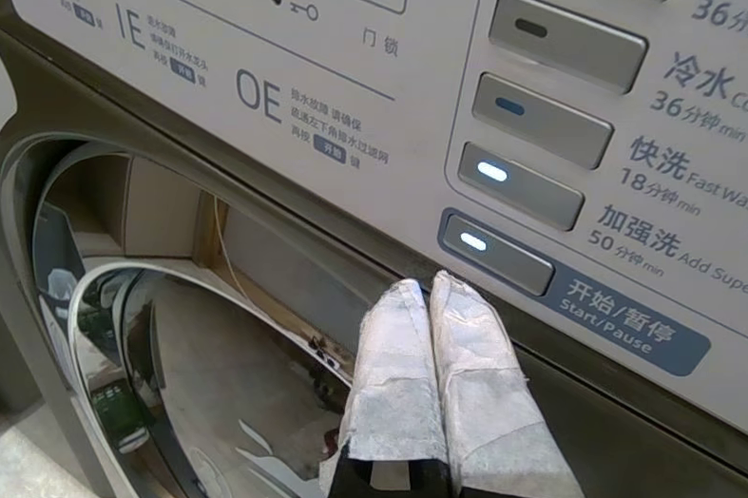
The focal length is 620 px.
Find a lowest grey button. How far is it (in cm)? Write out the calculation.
Position in the image: (511, 182)
Endpoints: (461, 160), (577, 214)
Size in pixels = √((577 - 461)² + (214 - 160)²) = 128 px
Real size ≈ 2.6 cm
Distance = focal length × real size / size in pixels = 620 × 2.6 / 128 = 12.6 cm
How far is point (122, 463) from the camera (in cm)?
55.6
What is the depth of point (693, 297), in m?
0.122
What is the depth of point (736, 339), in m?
0.123
